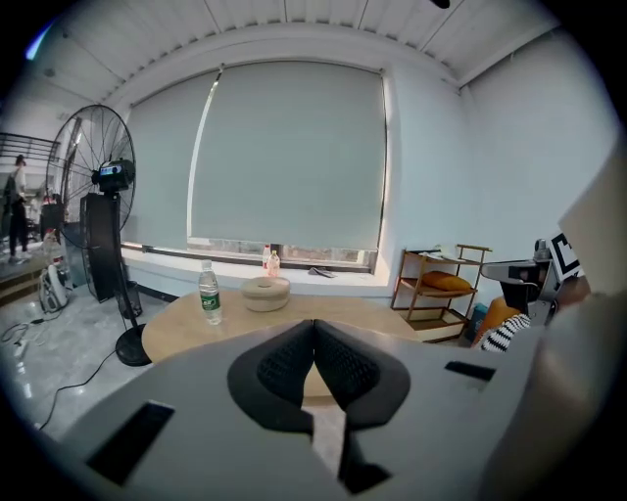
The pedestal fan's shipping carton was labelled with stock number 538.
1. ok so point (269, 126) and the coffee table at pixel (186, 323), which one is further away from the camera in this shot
Point (269, 126)
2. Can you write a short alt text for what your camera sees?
A gripper's view of a light wooden table with a few items on it, in front of a wide window with its blinds lowered.
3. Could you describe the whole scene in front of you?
A black two-fingered gripper points towards a light wooden table holding a clear bottle with a green label and a rounded beige container. Behind it is a wide window with pale blinds pulled down and more bottles near the sill. A large black fan stands on the left with a person in the background, and a wooden shelf cart with an orange item is on the right.
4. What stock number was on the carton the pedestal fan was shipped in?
The pedestal fan's carton was labelled with stock number 538.
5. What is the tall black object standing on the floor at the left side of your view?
It is a large pedestal fan with a round wire cage.
